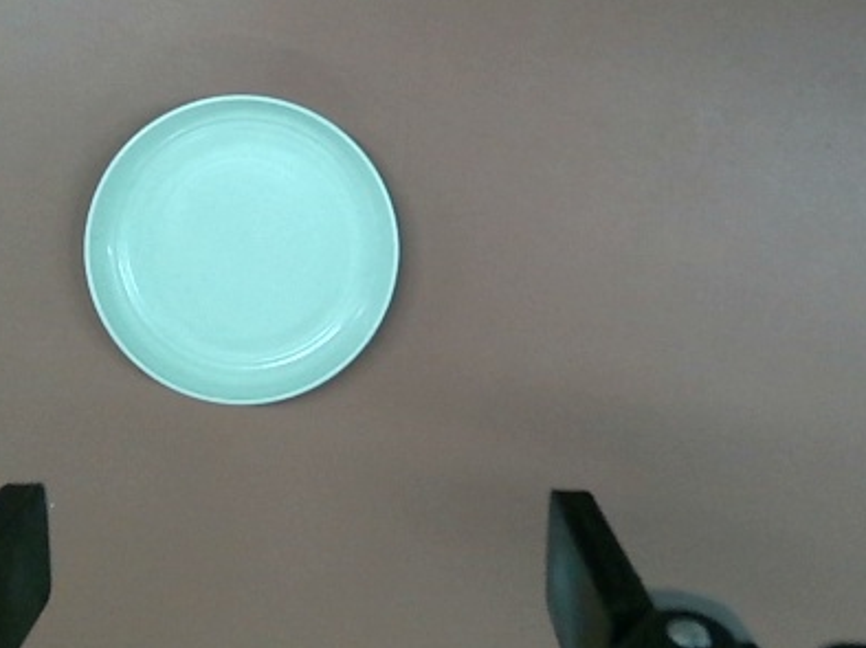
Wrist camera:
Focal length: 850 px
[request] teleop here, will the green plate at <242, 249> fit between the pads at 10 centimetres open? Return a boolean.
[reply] false
